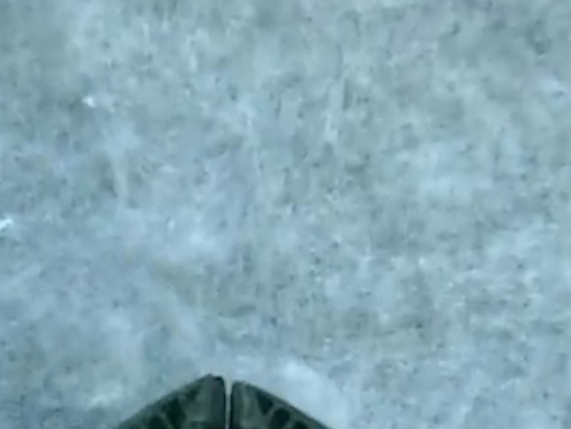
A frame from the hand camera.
What's the distance from my viewpoint to the spot at (395, 250)? 5.4 inches
What's the distance from my viewpoint to the spot at (119, 362)? 5.3 inches
What's the distance from my viewpoint to the spot at (271, 156)? 5.6 inches
What's the distance from my viewpoint to the spot at (434, 285)? 5.4 inches
What's the distance from my viewpoint to the spot at (283, 139)? 5.6 inches
What's the distance from my viewpoint to the spot at (136, 426)? 4.3 inches
